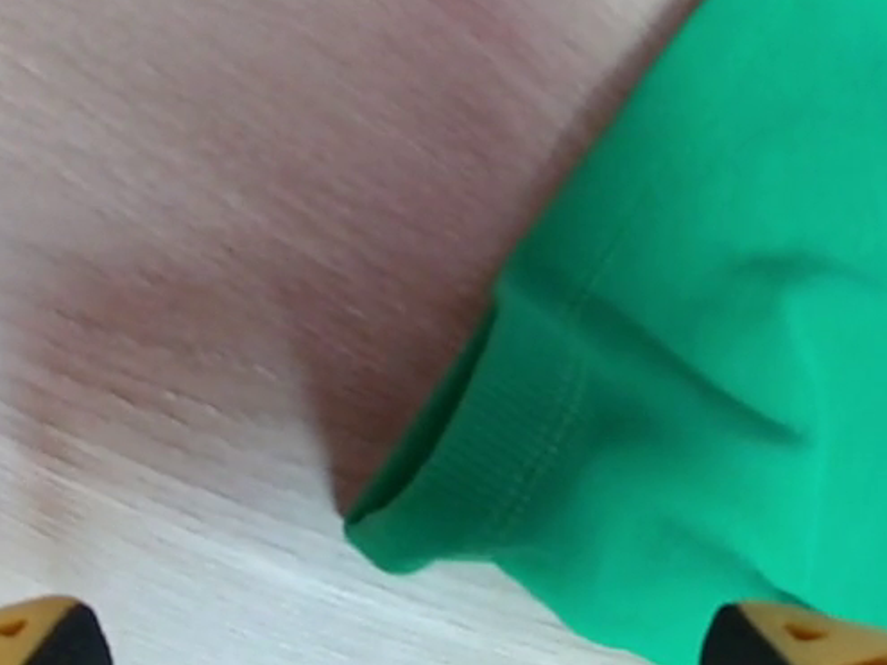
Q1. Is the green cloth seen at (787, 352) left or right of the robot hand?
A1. Right.

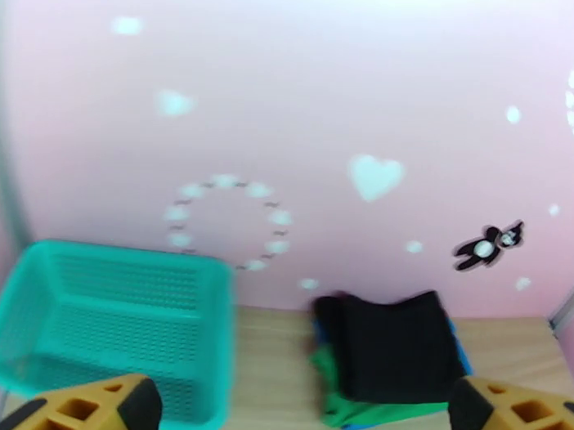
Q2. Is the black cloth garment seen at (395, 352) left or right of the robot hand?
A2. Right.

